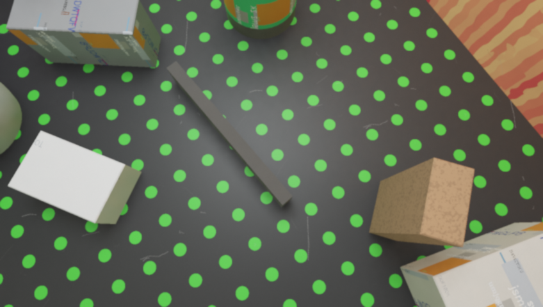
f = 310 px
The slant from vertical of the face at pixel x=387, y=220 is 0°.
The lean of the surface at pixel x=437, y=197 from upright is 90°.
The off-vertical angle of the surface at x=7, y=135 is 15°.
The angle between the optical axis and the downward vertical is 14°.
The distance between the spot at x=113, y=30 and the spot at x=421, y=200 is 24.2 centimetres.
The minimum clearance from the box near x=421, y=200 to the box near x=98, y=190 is 19.2 centimetres.
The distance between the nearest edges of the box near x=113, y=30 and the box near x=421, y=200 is 22.1 centimetres.
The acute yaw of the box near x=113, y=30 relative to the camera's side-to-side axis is 3°.
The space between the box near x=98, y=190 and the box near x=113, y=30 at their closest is 7.4 centimetres.
